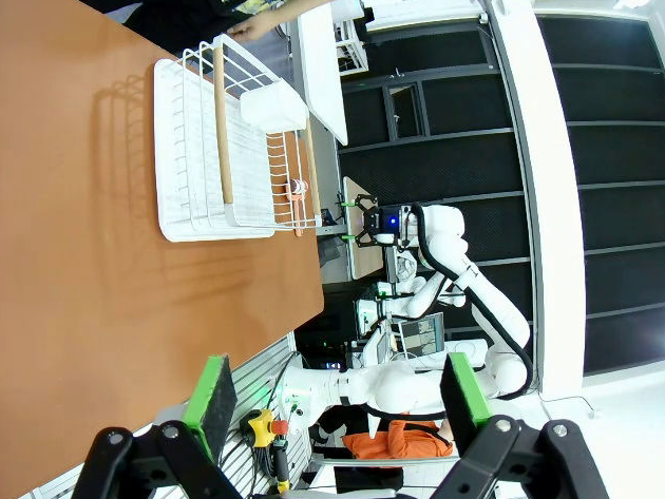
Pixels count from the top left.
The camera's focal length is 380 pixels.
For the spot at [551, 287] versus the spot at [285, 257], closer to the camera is the spot at [285, 257].
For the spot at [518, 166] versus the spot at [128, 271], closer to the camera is the spot at [128, 271].
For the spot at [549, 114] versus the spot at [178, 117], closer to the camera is the spot at [178, 117].
